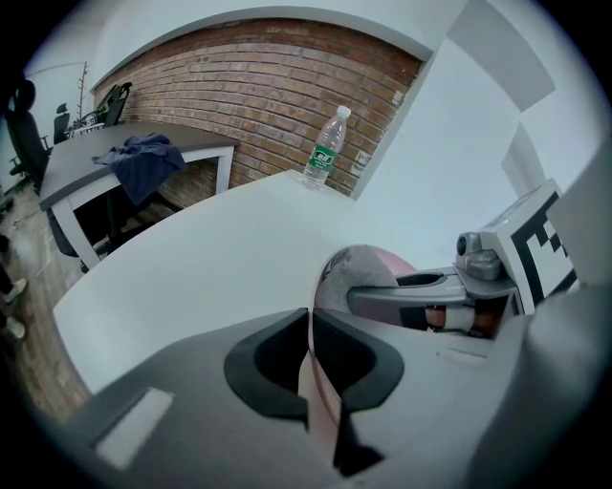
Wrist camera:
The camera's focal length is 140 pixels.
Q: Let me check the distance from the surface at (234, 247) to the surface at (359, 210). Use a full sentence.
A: In the real scene, the surface at (234, 247) and the surface at (359, 210) are separated by 37.7 cm, point to point.
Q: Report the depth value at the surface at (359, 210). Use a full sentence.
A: The distance from the camera to the surface at (359, 210) comes out to 42.6 cm.
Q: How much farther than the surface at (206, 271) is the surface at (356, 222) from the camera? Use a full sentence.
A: Along the optical axis, the surface at (356, 222) is offset behind the surface at (206, 271) by 22.8 cm.
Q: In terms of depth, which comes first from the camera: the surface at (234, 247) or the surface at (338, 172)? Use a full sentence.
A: Depth-wise, of the surface at (234, 247) and the surface at (338, 172), the nearer is the surface at (234, 247).
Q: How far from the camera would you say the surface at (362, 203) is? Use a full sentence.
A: The depth of the surface at (362, 203) is 49.0 cm.
